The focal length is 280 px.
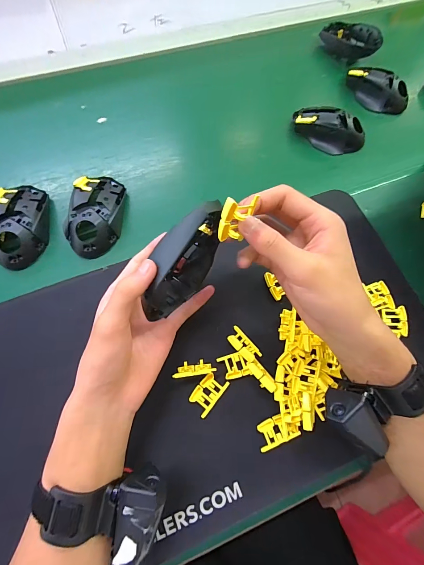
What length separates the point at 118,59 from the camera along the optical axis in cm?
52.4

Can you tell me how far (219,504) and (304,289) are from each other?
0.229m

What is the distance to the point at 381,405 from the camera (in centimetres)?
24.4

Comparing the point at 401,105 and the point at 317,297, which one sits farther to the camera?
the point at 401,105

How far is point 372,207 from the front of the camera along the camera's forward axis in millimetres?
404

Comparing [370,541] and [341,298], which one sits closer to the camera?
[341,298]

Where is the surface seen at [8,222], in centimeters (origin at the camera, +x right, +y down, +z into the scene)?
(-24.4, -7.2, 33.7)

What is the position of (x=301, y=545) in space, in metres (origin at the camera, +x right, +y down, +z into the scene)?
(0.127, 0.376, 0.403)

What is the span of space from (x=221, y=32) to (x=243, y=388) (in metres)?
0.673

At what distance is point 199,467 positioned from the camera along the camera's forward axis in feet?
0.935

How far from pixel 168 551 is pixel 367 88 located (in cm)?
69.5

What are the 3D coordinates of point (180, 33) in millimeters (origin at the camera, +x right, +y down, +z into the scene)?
(-62, -494, 559)

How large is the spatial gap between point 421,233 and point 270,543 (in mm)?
484

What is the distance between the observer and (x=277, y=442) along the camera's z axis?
0.953 feet

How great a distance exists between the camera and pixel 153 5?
578mm

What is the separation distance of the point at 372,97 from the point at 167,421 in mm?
592

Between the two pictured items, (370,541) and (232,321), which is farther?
(370,541)

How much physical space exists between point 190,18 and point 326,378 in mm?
711

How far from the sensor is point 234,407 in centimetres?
30.2

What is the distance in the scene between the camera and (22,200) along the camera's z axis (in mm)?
360

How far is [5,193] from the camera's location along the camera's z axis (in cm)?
37.5

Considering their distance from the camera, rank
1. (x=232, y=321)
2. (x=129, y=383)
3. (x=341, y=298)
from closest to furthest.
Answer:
(x=341, y=298), (x=129, y=383), (x=232, y=321)

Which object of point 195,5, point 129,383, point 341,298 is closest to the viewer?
point 341,298
